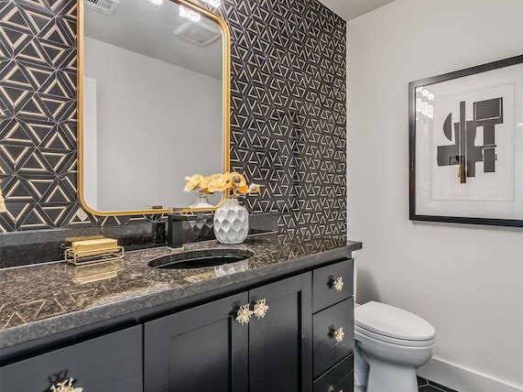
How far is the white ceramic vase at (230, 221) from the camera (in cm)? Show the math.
Edges: (230, 198), (230, 244)
True size ≈ 21.1 cm
Size in the image = 244 - 198 = 46 px
Focal length ≈ 310 px
Distance = focal length · true size / size in the image = 310 · 21.1 / 46 = 142.2 cm
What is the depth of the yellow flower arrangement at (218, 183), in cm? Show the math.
Edges: (184, 185), (262, 185)
True size ≈ 36.4 cm
Size in the image = 262 - 184 = 78 px
Distance = focal length · true size / size in the image = 310 · 36.4 / 78 = 144.7 cm
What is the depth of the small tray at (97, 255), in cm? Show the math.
Edges: (64, 257), (124, 254)
True size ≈ 20.2 cm
Size in the image = √((124 - 64)² + (257 - 254)²) = 60 px
Distance = focal length · true size / size in the image = 310 · 20.2 / 60 = 104.4 cm
